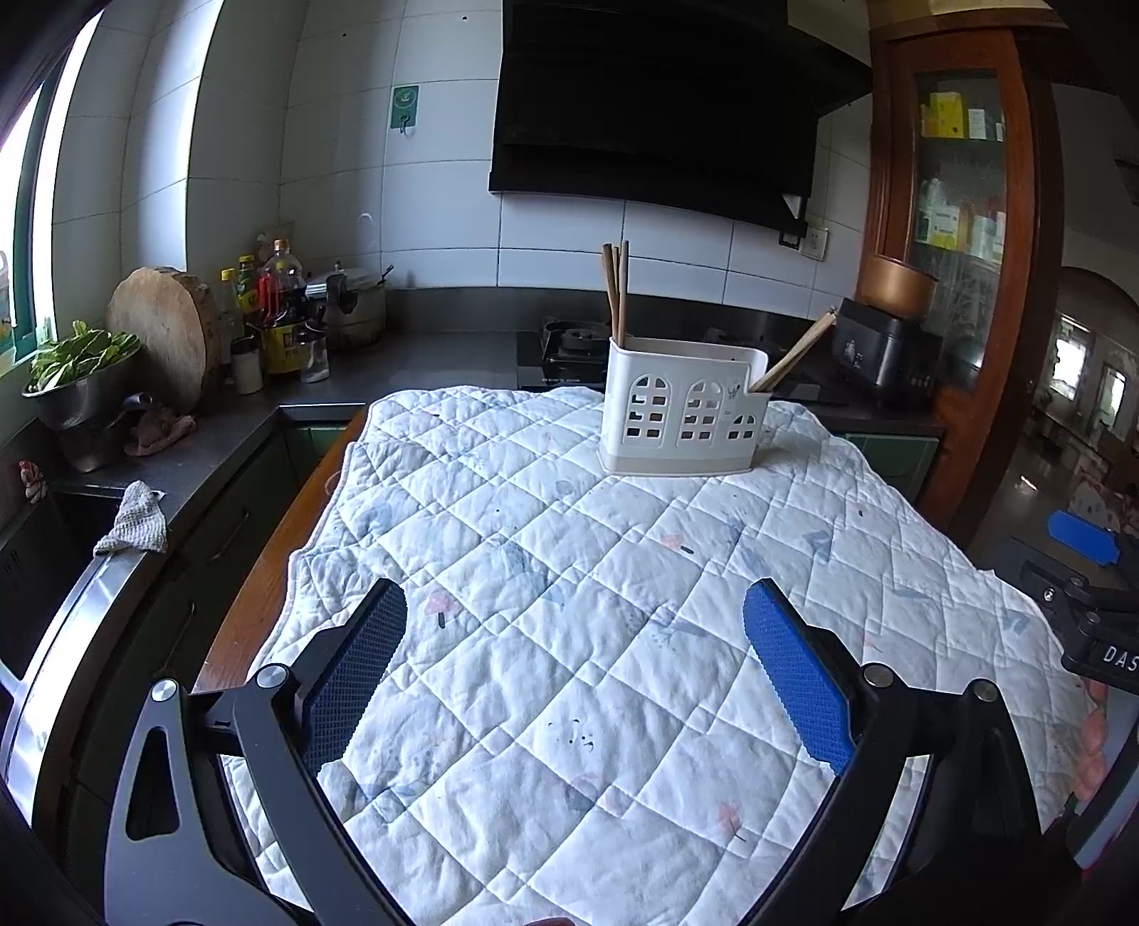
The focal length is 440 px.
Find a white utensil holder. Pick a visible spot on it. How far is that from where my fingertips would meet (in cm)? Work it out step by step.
Where the fingertips would meet: pixel (573, 575), depth ≈ 13.1 cm
White utensil holder: pixel (679, 410), depth ≈ 45.9 cm
Forward = object depth − fingertip depth = 45.9 − 13.1 = 32.8 cm
Right of the fingertips ≈ 11.2 cm
Down from the fingertips ≈ -8.9 cm
Total distance = √(forward² + right² + down²) = √(32.8² + 11.2² + (-8.9)²) = 35.8 cm
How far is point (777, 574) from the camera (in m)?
0.358
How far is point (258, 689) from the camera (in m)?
0.058
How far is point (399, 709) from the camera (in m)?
0.225
